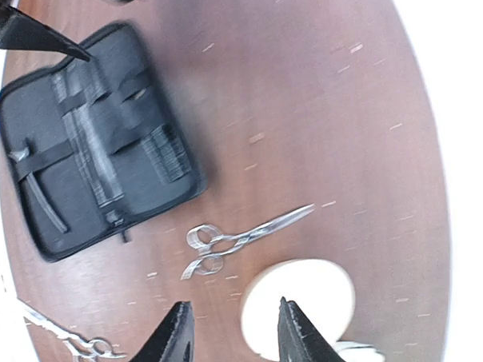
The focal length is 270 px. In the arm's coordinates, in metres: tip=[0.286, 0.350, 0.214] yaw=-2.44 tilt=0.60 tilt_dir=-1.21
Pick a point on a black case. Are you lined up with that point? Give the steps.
Black case: pixel (110, 161)
Spot straight below the gripper: (194, 244)
Error right in the image ≈ -0.092 m
Error up in the image ≈ 0.089 m
Image right, in the arm's axes = (cos(yaw), sin(yaw)) = (cos(-2.44), sin(-2.44)) = (-0.764, -0.645)
Image up, in the arm's axes = (-sin(yaw), cos(yaw)) = (0.645, -0.764)
Move = error right · image right + error up · image up = -0.092 · (-0.764, -0.645) + 0.089 · (0.645, -0.764) = (0.128, -0.009) m
Target = tip + move = (0.286, 0.350) + (0.128, -0.009) = (0.414, 0.341) m
Length of the move = √(0.128² + (-0.009)²) = 0.128 m
Lined up (within 0.02 m)? 0.128 ≥ 0.02, so no
